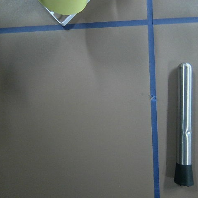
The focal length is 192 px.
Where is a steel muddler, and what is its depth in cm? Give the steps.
Location: (184, 123)
Edge pixels: (184, 63), (184, 185)
Span in pixels = 185 - 63 = 122 px
Real span ≈ 21.4 cm
Distance from the camera = focal length × real span / span in pixels = 192 × 21.4 / 122 = 33.7 cm
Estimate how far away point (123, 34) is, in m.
0.340
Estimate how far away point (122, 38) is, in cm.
34.0
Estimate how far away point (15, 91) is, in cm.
34.6
